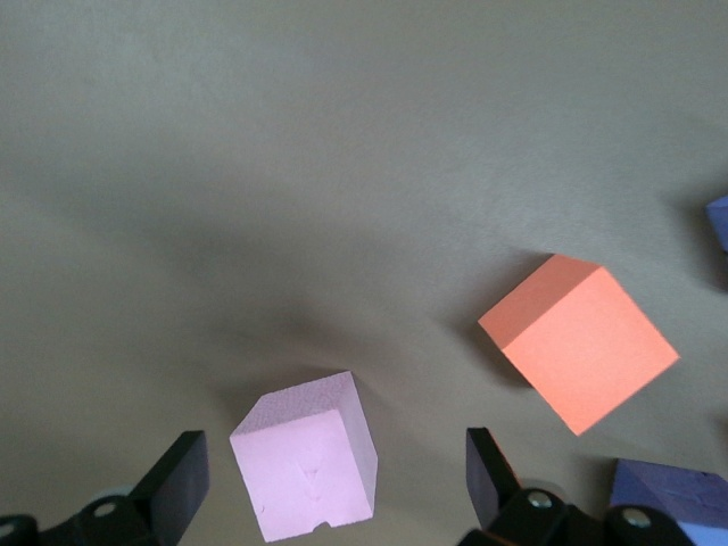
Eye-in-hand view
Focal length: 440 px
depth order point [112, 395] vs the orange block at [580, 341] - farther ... point [112, 395]
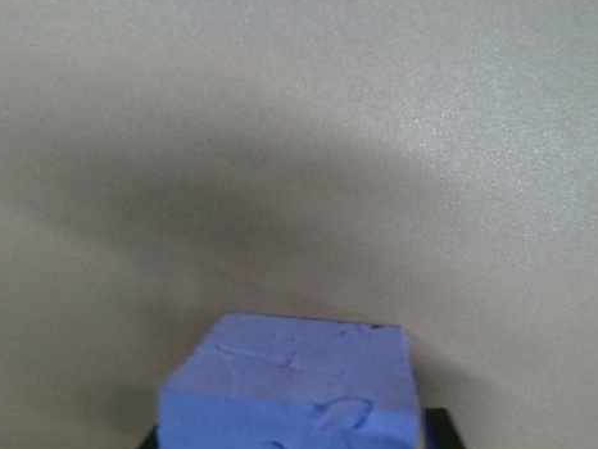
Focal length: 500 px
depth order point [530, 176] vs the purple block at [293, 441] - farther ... point [530, 176]
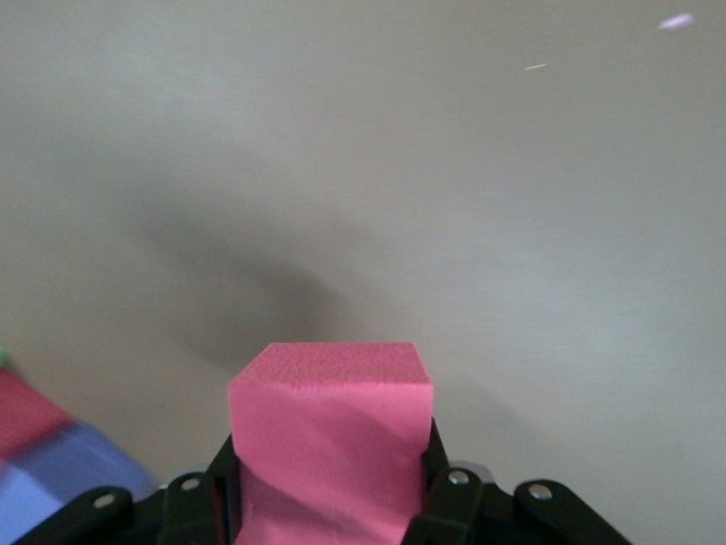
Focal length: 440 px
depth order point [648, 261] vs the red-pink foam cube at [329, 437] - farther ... point [648, 261]
